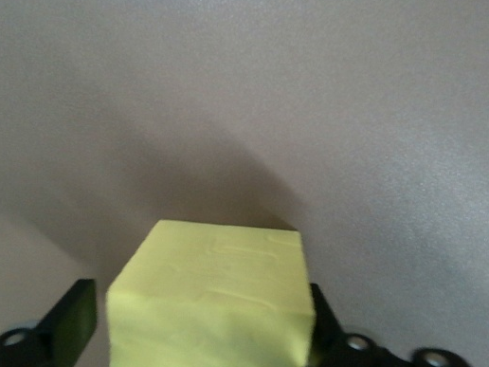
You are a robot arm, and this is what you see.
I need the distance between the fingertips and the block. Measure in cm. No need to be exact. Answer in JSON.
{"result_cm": 6}
